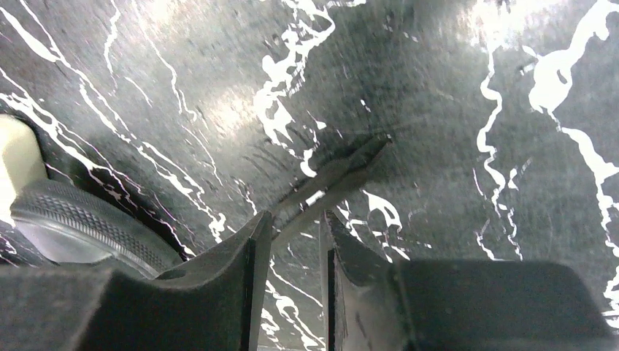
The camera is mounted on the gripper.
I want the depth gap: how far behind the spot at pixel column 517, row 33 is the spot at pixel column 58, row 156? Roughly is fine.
5 inches
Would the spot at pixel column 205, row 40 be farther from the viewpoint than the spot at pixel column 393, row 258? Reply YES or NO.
NO
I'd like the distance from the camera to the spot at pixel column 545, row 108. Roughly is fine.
4 inches
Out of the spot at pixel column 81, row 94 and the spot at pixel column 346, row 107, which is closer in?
the spot at pixel column 346, row 107
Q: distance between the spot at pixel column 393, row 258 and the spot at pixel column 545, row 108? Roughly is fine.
4 inches
